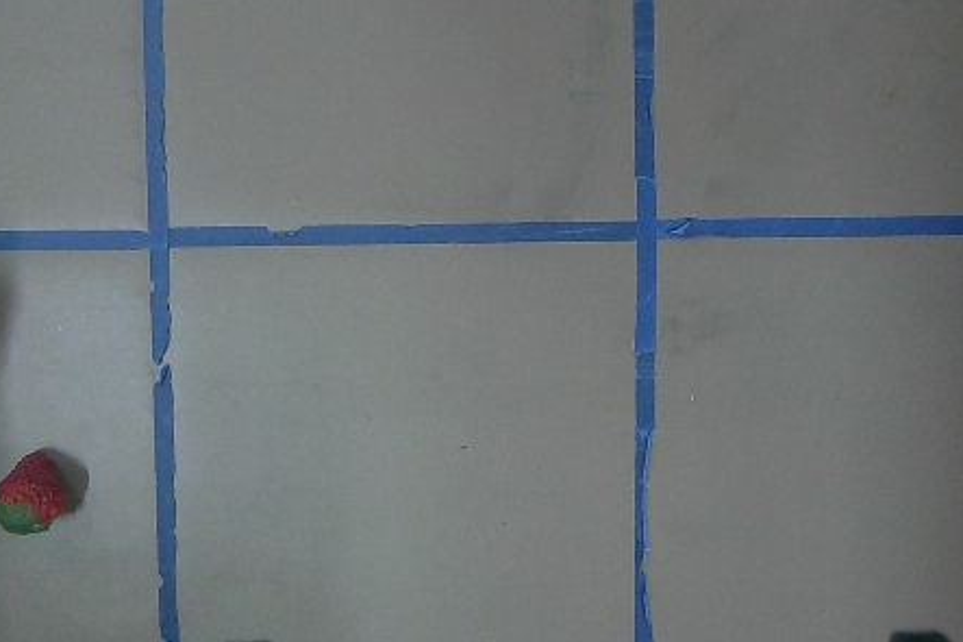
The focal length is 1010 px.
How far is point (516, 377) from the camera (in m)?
0.511
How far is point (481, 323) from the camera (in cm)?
50.9
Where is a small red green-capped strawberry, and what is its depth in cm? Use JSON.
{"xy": [33, 497], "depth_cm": 48.7}
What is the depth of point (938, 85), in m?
0.505
